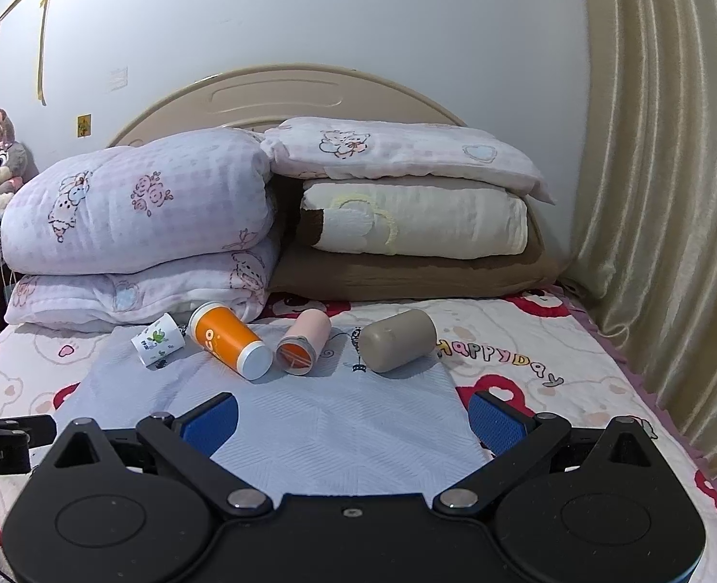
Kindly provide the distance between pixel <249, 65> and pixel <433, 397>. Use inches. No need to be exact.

42in.

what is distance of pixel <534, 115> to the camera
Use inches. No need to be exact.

41in.

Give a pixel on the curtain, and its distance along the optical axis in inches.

<654, 220>, 30in

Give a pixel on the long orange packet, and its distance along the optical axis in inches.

I don't see any long orange packet in this image.

